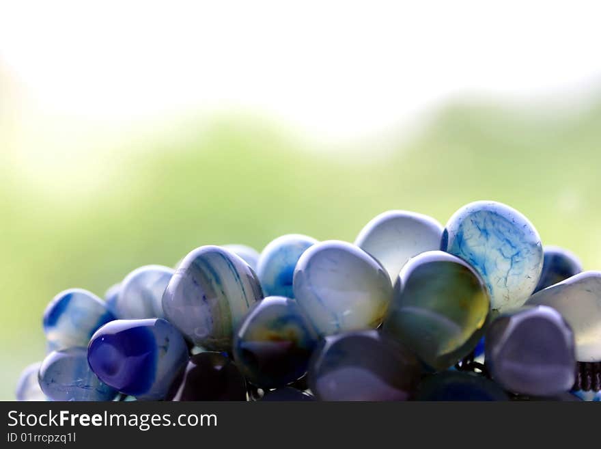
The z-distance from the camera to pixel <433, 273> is 107 millimeters.
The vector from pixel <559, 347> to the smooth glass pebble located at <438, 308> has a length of 15 millimeters.
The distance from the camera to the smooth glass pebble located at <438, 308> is 106 millimeters.
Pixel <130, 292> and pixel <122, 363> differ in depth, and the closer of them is pixel <122, 363>.
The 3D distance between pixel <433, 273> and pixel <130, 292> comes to 49 millimeters.
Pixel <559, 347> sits 101 millimeters from the camera.
